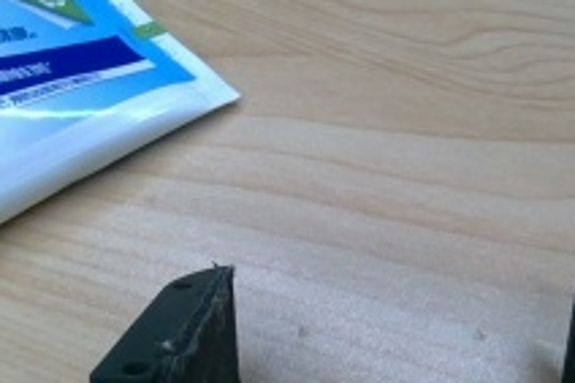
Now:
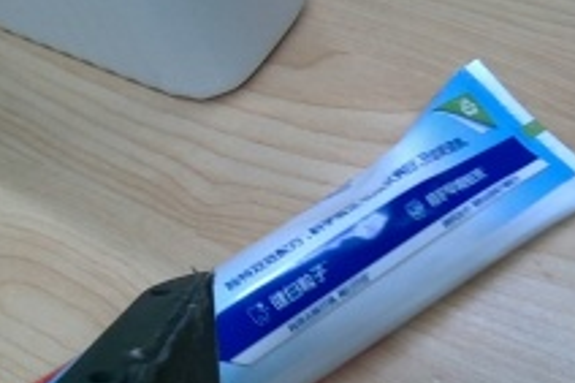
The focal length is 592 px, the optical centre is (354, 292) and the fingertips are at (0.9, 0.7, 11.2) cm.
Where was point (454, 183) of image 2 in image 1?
out of view
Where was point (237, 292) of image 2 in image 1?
out of view
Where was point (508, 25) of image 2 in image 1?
out of view
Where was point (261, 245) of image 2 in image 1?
out of view
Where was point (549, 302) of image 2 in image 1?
[143, 232]
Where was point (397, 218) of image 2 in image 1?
out of view
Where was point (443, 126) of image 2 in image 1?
[1, 13]
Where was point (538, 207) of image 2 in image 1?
[122, 111]
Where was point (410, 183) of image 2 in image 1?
out of view
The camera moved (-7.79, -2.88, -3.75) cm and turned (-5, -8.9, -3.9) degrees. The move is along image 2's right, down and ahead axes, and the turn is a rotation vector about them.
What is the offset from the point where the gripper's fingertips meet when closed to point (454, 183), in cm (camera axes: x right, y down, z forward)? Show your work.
Same point in image 1: out of view, so can't triangulate
Depth by eye ≈ 16.0 cm
Right of the camera = (x − centre x) × depth / focal length = (454 − 354) × 16.0 / 592 = 2.7 cm
Down from the camera = (y − centre y) × depth / focal length = (183 − 292) × 16.0 / 592 = -2.9 cm
Offset = (right, down, depth) − fingertips = (2.7, -2.9, 16.0) − (0.9, 0.7, 11.2) = (1.8, -3.6, 4.8) cm
Would the fingertips close on that exact spot? no
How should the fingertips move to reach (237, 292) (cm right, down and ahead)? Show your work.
Same point in image 1: out of view, so can't triangulate
Depth by eye ≈ 14.3 cm
Right of the camera = (x − centre x) × depth / focal length = (237 − 354) × 14.3 / 592 = -2.8 cm
Down from the camera = (y − centre y) × depth / focal length = (292 − 292) × 14.3 / 592 = 0.0 cm
Offset = (right, down, depth) − fingertips = (-2.8, 0.0, 14.3) − (0.9, 0.7, 11.2) = (-3.7, -0.7, 3.1) cm
Would the fingertips close on that exact spot? no
